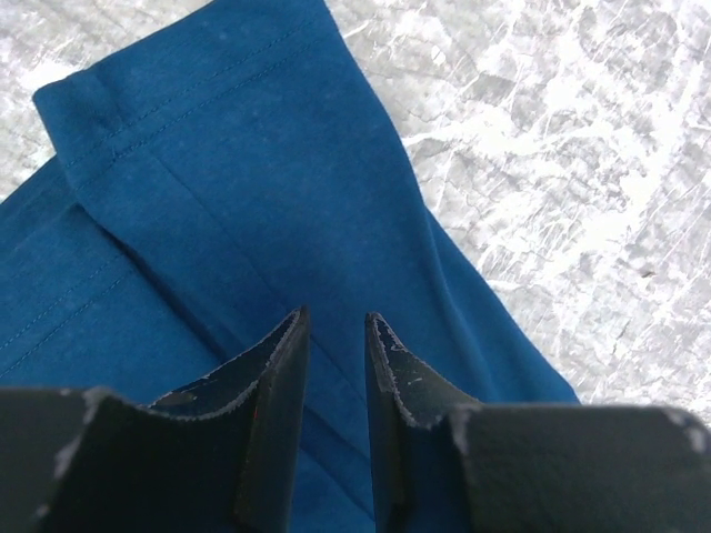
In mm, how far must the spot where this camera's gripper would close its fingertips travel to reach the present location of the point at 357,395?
46

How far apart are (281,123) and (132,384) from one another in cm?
10.4

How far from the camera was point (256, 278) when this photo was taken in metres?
0.157

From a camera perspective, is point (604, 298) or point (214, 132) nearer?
point (214, 132)

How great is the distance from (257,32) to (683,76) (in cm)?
23.7

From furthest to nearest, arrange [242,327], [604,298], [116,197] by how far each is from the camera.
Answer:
[604,298]
[242,327]
[116,197]

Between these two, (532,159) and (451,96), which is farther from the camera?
(532,159)

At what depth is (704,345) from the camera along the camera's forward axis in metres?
0.278

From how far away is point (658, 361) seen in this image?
26.2 centimetres

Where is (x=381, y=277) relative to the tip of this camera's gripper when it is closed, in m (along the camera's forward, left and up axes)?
(0.025, -0.017, 0.015)

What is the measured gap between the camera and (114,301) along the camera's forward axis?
14.0 centimetres

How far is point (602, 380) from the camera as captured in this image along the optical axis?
0.246 meters

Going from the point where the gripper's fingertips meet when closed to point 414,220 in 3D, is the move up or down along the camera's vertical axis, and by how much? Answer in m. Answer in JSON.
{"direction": "up", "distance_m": 0.037}

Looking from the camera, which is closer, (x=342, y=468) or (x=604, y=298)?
(x=342, y=468)

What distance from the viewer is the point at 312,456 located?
0.586ft

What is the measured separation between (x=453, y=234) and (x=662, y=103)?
15.0cm

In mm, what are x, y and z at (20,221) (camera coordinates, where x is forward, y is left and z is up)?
(133, 103, 15)

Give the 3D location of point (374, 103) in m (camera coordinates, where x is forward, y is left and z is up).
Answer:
(0.161, -0.008, 0.062)

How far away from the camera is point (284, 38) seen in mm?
147

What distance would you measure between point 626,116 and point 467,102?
0.100 m

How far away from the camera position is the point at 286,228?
158 mm

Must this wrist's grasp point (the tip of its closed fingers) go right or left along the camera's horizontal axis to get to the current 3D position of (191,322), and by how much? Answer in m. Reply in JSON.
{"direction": "left", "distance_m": 0.051}

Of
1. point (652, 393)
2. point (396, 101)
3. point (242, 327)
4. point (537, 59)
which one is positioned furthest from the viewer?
point (652, 393)

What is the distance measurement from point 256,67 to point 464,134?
95 millimetres

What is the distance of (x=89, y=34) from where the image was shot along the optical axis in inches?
5.43

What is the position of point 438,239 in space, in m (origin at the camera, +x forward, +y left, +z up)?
(0.186, -0.036, 0.013)
